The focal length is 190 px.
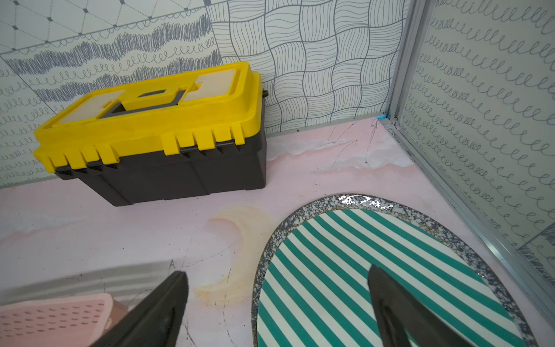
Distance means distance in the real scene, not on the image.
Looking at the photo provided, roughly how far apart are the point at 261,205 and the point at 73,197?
465 millimetres

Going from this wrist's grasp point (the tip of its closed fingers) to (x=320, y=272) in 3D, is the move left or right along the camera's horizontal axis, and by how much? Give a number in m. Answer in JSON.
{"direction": "right", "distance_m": 0.058}

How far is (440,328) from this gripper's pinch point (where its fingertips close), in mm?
62

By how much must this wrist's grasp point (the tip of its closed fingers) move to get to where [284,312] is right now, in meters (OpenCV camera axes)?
(0.010, 0.105, 0.132)

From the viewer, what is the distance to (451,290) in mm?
215

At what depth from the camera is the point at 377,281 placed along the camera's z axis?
87 mm

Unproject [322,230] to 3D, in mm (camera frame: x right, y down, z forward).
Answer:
(72, 85, 292)

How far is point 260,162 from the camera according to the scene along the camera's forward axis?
1.111 feet

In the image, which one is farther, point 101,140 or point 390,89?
point 390,89

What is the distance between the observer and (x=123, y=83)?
0.421m

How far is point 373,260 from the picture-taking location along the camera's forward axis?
25.1 cm

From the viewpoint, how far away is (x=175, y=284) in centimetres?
8.6

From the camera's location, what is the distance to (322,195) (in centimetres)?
35.1

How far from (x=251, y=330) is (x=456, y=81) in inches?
18.21

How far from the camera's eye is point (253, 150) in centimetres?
29.1

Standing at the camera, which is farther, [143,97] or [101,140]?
[143,97]

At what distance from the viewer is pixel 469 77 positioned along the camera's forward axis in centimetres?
29.9

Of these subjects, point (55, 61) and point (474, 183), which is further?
point (55, 61)

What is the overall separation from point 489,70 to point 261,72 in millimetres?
372

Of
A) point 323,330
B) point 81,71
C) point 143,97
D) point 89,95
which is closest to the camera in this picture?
point 323,330

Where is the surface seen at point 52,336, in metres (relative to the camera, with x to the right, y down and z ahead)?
(-0.300, 0.210, 0.262)

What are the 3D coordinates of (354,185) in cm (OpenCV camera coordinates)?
(14.6, 2.7, 35.4)

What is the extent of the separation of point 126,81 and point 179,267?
1.253 ft

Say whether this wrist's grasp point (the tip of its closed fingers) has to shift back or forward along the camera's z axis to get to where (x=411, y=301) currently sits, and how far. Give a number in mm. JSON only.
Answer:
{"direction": "back", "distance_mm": 26}

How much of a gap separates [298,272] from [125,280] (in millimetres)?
270

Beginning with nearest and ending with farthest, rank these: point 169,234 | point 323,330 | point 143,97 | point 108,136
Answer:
point 323,330 → point 108,136 → point 143,97 → point 169,234

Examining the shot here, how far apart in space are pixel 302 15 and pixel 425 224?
1.283ft
